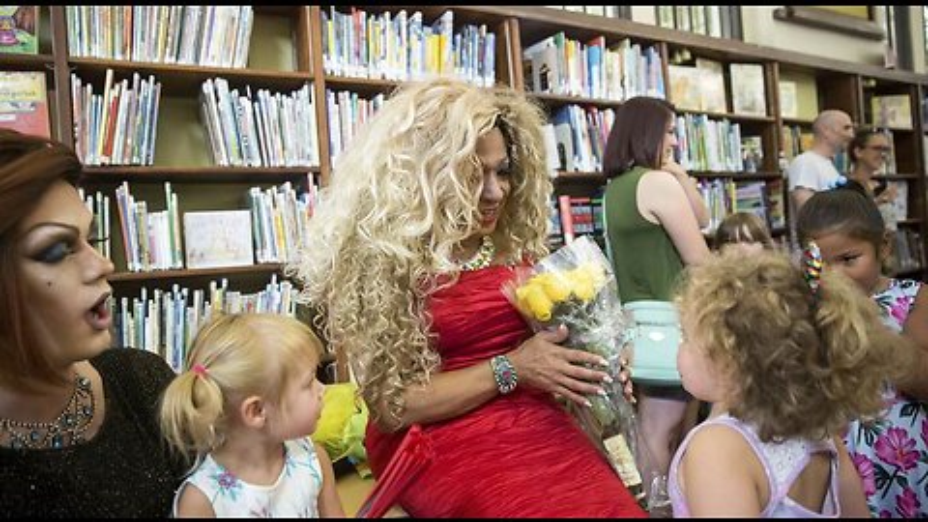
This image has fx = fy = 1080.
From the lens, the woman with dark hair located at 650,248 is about 340.6 cm away.
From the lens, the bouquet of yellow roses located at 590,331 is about 227.9 cm away.
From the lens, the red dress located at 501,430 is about 227.7 cm away.
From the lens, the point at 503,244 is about 251.6 cm away.
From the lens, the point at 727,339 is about 203.1 cm away.
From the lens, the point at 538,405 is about 233.5 cm away.
